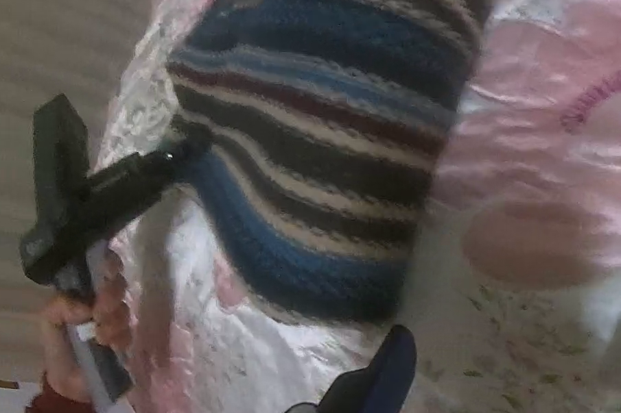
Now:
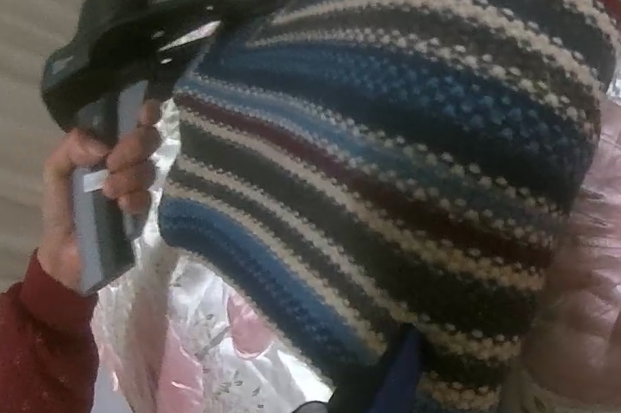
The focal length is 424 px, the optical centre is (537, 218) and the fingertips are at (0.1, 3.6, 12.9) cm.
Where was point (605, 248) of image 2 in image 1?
[531, 143]
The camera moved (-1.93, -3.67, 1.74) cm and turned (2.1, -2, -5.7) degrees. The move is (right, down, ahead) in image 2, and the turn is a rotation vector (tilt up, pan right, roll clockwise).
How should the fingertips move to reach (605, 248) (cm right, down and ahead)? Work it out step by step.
Match in image 1: (531, 143)
Lens distortion: small
Without the rotation = (531, 143) rotated by (-2.1, 2, 5.7) degrees = (552, 159)
Parallax in y = 159 − 248 = -89 px
Pixels from centre = 159 − 218 = -59 px
Depth = (focal length × move down − pixels from centre × move ahead) / parallax = (424 × (-3.67) − (-59) × 1.74) / (-89) = (-1556.08 − (-102.66)) / (-89) = -1453.42 / (-89) = 16.3 cm
Right of the camera = (x − centre x) × depth / focal length = (605 − 537) × 16.3 / 424 = 2.6 cm
Down from the camera = (y − centre y) × depth / focal length = (248 − 218) × 16.3 / 424 = 1.2 cm
From the fingertips = (right, down, depth) − fingertips = (2.6, 1.2, 16.3) − (0.1, 3.6, 12.9) = (2.5, -2.4, 3.4) cm
If I closed now, would that point be between the fingertips? no
